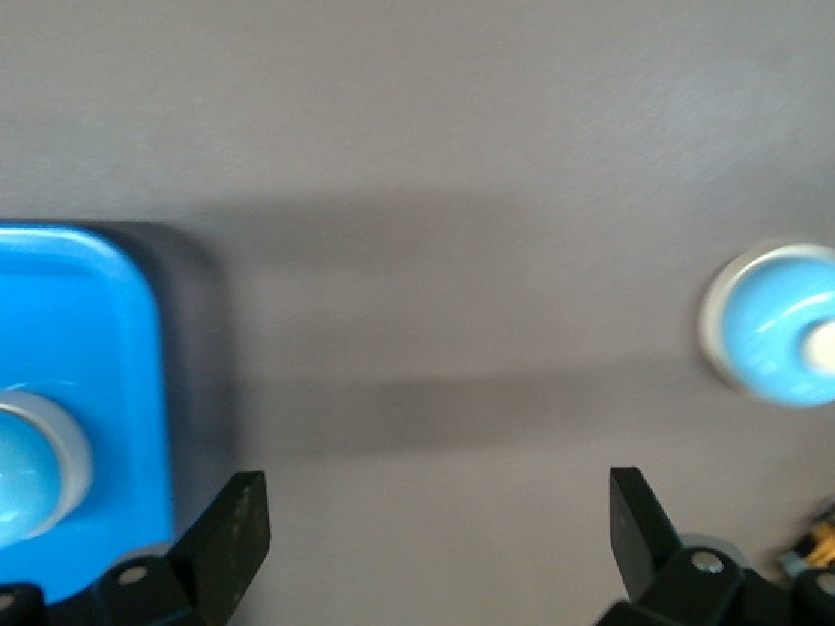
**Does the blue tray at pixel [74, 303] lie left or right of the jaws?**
Left.

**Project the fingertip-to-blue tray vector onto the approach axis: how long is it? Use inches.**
~3.5 inches.

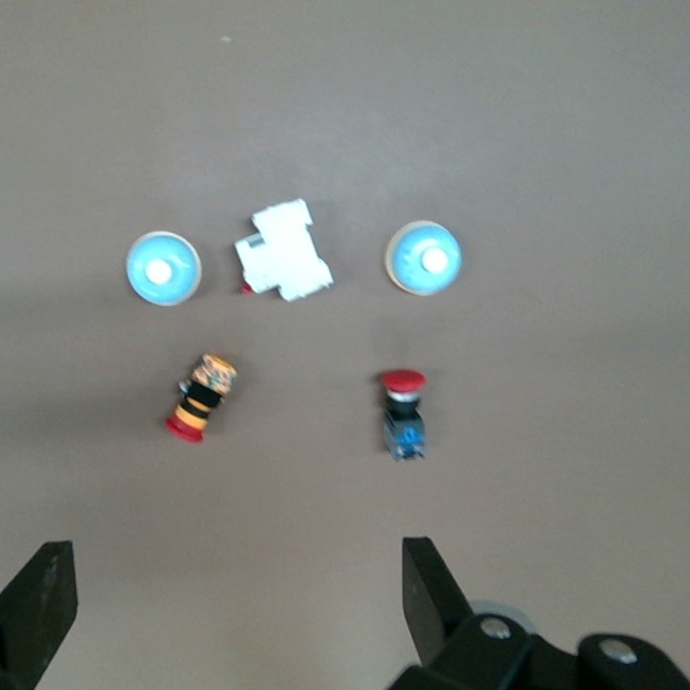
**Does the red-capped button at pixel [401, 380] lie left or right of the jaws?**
Right.

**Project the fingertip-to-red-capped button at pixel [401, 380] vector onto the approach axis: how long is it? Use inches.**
~13.6 inches.

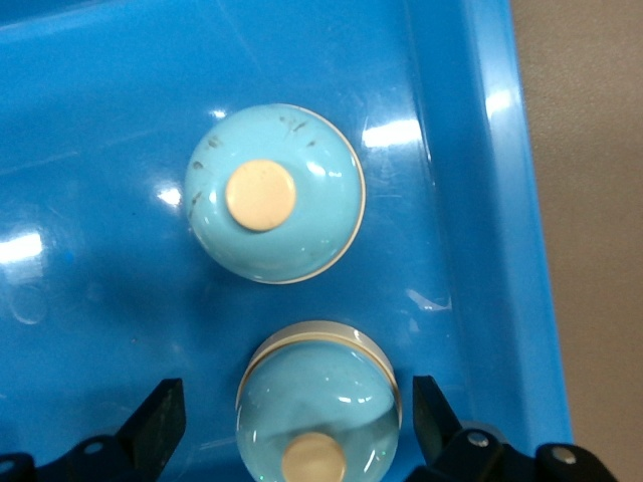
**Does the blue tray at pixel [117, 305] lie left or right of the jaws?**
Left.

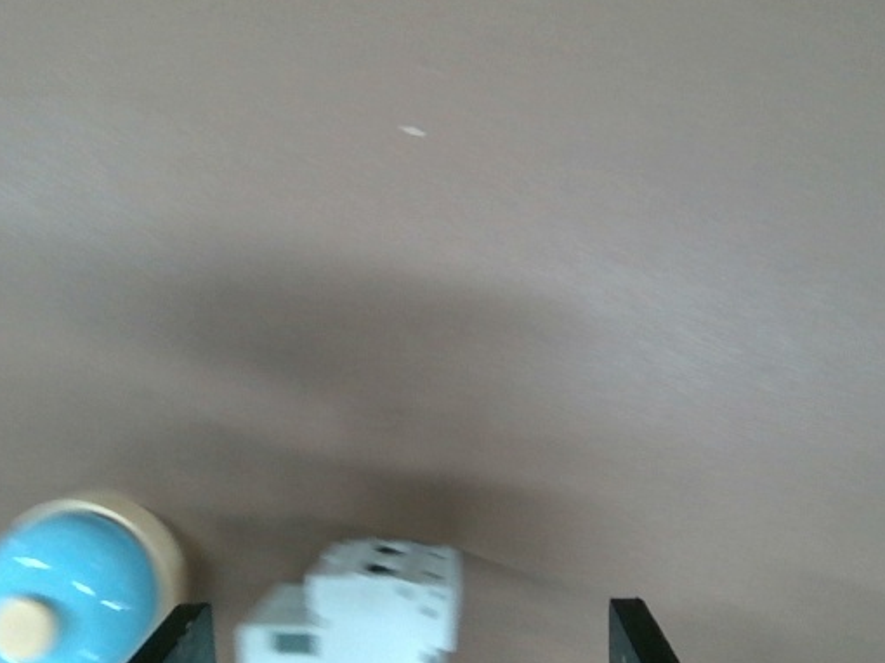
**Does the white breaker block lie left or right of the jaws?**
Left.

